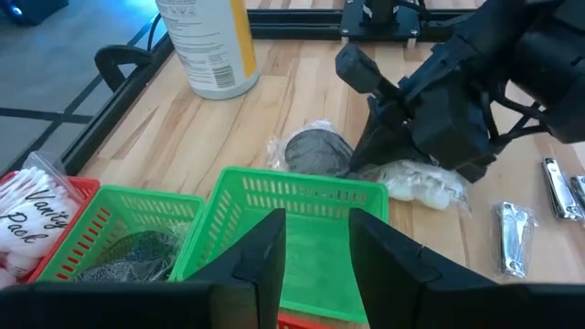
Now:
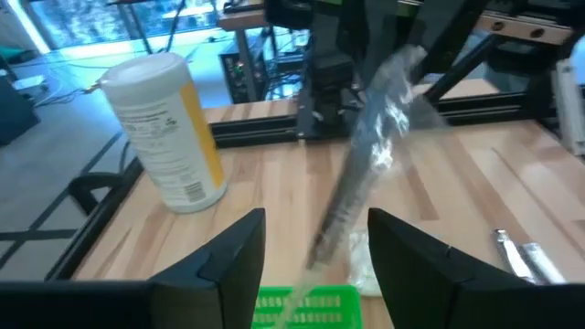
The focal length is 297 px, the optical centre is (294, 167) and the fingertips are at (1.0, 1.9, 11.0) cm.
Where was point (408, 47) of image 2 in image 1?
out of view
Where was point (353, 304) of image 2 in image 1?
[379, 202]
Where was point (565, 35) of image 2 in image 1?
out of view
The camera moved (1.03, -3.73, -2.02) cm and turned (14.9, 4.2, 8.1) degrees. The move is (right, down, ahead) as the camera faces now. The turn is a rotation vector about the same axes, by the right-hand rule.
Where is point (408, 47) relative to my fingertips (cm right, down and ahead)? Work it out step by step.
Same point in image 1: out of view, so can't triangulate
Depth ≈ 13.7 cm
Right of the camera = (x − centre x) × depth ÷ focal length = (408 − 294) × 13.7 ÷ 297 = 5.3 cm
Down from the camera = (y − centre y) × depth ÷ focal length = (47 − 167) × 13.7 ÷ 297 = -5.5 cm
From the fingertips = (right, down, depth) − fingertips = (5.3, -5.5, 13.7) − (1.0, 1.9, 11.0) = (4.3, -7.4, 2.7) cm
Between the fingers? no
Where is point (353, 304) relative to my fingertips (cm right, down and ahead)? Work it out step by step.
Same point in image 1: (379, 202)
Lens distortion: small
Corrected for the turn = (379, 202) rotated by (-14.9, -4.2, -8.1) degrees = (370, 271)
Parallax in y = 271 − 304 = -33 px
Pixels from centre = 271 − 167 = 104 px
Depth = (focal length × move down − pixels from centre × move ahead) ÷ parallax = (297 × (-3.73) − 104 × (-2.02)) ÷ (-33) = (-1107.81 − (-210.08)) ÷ (-33) = -897.73 ÷ (-33) = 27.2 cm
Right of the camera = (x − centre x) × depth ÷ focal length = (353 − 294) × 27.2 ÷ 297 = 5.4 cm
Down from the camera = (y − centre y) × depth ÷ focal length = (304 − 167) × 27.2 ÷ 297 = 12.5 cm
From the fingertips = (right, down, depth) − fingertips = (5.4, 12.5, 27.2) − (1.0, 1.9, 11.0) = (4.4, 10.6, 16.2) cm
Between the fingers? no
